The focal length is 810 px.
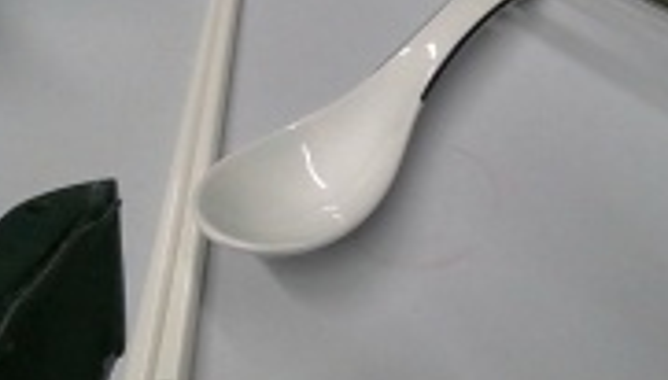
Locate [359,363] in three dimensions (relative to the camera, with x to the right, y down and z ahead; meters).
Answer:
(0.006, 0.039, 0.182)

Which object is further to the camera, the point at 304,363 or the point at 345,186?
the point at 345,186

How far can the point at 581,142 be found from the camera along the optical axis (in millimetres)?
206

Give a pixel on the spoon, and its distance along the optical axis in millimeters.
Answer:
(337, 156), 218 millimeters

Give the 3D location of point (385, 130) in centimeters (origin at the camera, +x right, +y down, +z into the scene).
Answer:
(1.4, -1.6, 21.2)

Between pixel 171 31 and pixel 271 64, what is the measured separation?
4.4cm

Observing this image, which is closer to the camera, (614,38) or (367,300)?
(367,300)

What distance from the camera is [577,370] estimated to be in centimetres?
16.9

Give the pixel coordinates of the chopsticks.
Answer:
(190, 182)

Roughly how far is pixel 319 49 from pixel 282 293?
0.288 feet

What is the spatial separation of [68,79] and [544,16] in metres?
0.157

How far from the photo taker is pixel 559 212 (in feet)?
0.638

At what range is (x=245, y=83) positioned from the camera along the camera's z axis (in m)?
0.251

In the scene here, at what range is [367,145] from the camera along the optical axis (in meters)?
0.214

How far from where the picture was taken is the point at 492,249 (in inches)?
7.59

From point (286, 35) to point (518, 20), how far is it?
7.4 centimetres

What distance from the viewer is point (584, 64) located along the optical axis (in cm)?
22.3

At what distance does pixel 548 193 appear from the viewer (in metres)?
0.199
